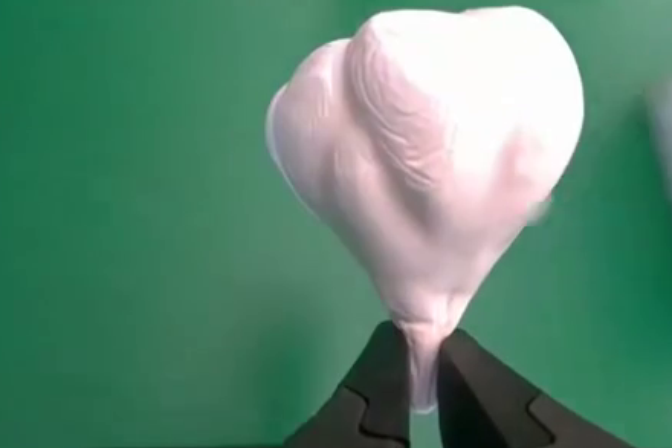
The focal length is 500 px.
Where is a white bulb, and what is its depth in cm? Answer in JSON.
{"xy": [426, 113], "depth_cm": 8.8}
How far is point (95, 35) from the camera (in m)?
0.223
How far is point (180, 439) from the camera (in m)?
0.176
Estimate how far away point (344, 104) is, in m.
0.093
